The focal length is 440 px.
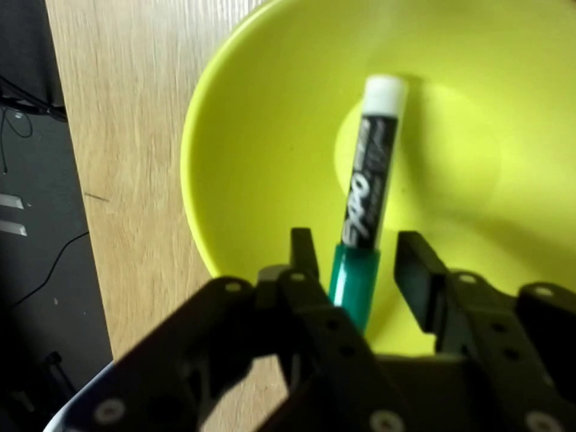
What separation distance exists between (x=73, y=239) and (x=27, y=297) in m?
0.724

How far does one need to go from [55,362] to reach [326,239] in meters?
2.970

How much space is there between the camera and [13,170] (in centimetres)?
203.4

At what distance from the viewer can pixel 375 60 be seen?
0.640 ft

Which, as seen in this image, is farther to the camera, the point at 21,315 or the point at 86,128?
the point at 21,315

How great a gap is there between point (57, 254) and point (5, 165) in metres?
0.495

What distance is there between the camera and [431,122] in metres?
0.207

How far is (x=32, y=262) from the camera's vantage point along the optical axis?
7.563 feet

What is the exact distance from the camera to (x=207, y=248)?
8.00 inches

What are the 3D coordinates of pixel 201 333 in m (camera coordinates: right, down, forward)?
(-0.020, 0.027, 0.099)

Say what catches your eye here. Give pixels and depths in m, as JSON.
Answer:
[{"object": "marker", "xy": [372, 162], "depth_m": 0.189}, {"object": "yellow bowl", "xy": [246, 174], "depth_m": 0.211}]

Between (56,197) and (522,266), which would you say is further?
(56,197)

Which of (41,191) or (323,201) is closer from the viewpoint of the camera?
(323,201)

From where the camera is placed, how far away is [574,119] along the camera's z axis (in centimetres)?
15.2

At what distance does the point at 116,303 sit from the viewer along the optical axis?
39.2 cm

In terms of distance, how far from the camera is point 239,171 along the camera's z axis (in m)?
0.208

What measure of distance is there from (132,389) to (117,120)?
10.01 inches

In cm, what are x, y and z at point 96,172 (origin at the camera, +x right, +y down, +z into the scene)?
(-14.6, -3.3, 33.0)
